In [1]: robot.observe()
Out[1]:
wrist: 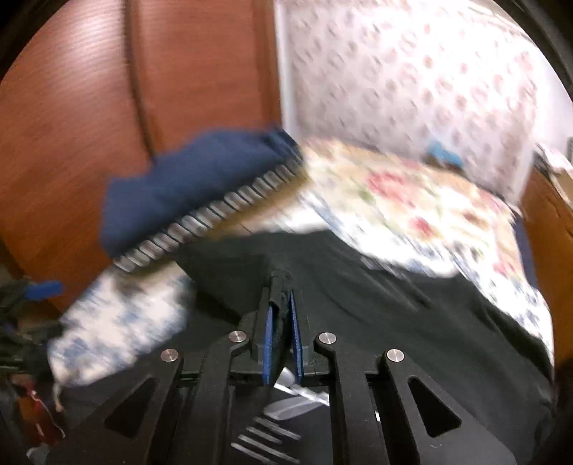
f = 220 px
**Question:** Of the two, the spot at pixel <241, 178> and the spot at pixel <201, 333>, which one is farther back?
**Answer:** The spot at pixel <241, 178>.

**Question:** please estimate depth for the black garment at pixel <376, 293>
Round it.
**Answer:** Around 22 centimetres.

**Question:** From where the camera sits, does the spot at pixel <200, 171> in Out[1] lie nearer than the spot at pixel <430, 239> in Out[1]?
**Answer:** Yes.

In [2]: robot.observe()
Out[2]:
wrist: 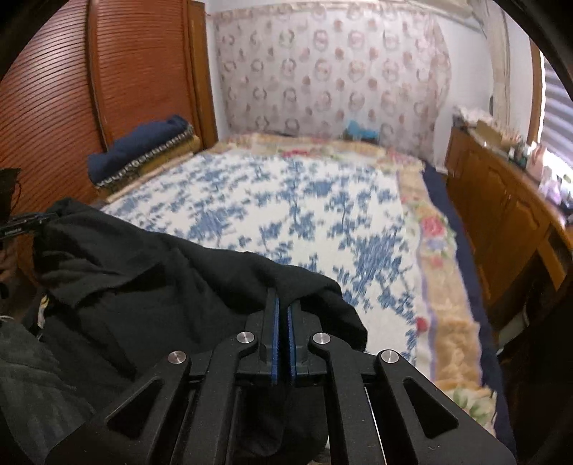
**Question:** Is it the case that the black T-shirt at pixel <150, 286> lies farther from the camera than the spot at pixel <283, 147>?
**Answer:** No.

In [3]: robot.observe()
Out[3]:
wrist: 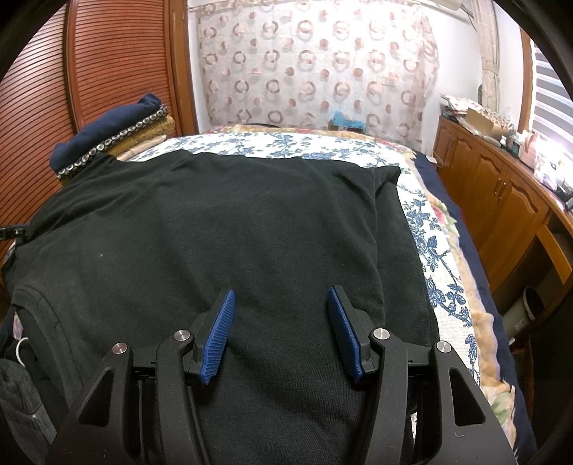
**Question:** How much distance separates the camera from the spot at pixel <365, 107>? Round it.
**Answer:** Around 165 centimetres.

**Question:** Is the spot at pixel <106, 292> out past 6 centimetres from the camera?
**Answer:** Yes.

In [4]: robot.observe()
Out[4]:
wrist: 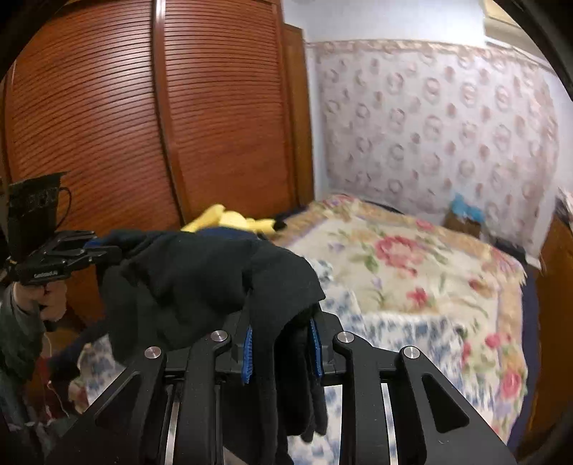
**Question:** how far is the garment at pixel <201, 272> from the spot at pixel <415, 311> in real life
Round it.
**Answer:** Around 76 centimetres.

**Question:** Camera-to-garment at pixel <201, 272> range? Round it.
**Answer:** Around 14 centimetres.

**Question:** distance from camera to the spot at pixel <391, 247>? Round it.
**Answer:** Around 97 centimetres.

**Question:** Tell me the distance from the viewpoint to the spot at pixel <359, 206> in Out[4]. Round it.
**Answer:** Around 131 centimetres.

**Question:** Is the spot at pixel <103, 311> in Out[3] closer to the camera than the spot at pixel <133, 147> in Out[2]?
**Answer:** Yes.

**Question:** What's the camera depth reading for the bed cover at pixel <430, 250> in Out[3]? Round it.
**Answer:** Around 15 centimetres.

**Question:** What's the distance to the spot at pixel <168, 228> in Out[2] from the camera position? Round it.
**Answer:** Around 31 centimetres.

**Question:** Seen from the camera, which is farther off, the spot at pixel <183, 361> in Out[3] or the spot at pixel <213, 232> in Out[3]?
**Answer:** The spot at pixel <213, 232> in Out[3].

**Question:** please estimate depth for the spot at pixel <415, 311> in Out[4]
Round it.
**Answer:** Around 64 centimetres.

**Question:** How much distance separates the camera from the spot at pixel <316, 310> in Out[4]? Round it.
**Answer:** Around 10 centimetres.

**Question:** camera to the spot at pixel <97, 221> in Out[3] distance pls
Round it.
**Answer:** Around 18 centimetres.

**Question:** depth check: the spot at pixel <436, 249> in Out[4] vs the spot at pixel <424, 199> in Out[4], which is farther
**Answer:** The spot at pixel <424, 199> in Out[4].

